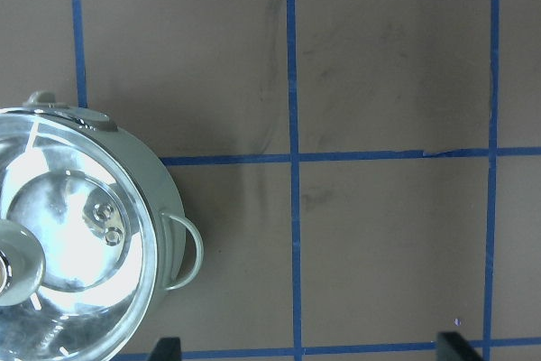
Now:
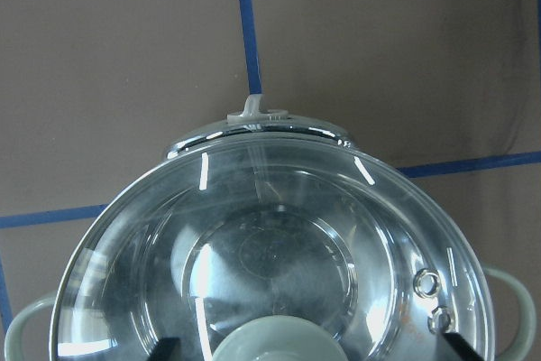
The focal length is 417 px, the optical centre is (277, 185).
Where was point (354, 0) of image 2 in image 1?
[155, 34]
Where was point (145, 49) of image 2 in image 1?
[5, 55]
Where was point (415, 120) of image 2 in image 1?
[196, 123]
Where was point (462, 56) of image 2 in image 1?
[231, 80]
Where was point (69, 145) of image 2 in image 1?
out of view
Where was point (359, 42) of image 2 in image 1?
[157, 64]
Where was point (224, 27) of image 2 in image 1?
[61, 45]
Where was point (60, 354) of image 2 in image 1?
out of view
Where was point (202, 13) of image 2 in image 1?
[47, 34]
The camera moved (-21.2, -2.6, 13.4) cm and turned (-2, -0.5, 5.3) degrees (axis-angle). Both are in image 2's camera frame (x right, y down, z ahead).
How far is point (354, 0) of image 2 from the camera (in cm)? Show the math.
In image 1: (155, 34)
Lens distortion: small
Without the rotation = (155, 34) rotated by (2, 0.5, -5.3) degrees = (143, 30)
Shift in x = 143 - 354 = -211 px
Pixels from centre = 143 - 277 = -134 px
Depth = (focal length · move right - pixels from centre · move ahead) / shift = (417 · (-21.2) - (-134) · 13.4) / (-211) = (-8840.4 - (-1795.6)) / (-211) = -7044.8 / (-211) = 33.4 cm
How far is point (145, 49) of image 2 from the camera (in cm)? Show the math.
In image 1: (5, 55)
Lens distortion: small
Without the rotation = (5, 55) rotated by (2, 0.5, -5.3) degrees = (-4, 65)
Shift in x = -4 - 145 = -149 px
Pixels from centre = -4 - 277 = -281 px
Depth = (focal length · move right - pixels from centre · move ahead) / shift = (417 · (-21.2) - (-281) · 13.4) / (-149) = (-8840.4 - (-3765.4)) / (-149) = -5075 / (-149) = 34.1 cm
